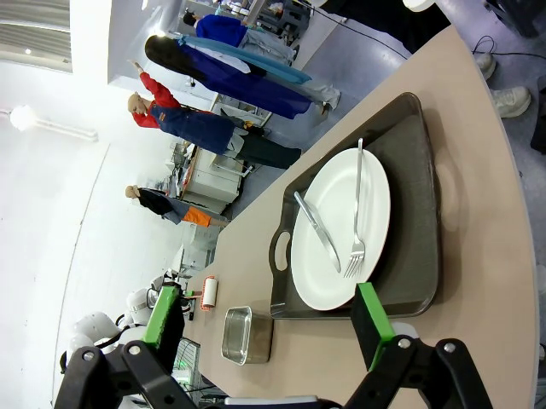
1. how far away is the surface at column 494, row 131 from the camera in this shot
around 26.5 cm
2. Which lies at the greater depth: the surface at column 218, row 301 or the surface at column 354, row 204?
the surface at column 218, row 301
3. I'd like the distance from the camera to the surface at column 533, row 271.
around 19.6 cm
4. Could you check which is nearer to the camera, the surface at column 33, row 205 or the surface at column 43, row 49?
the surface at column 43, row 49
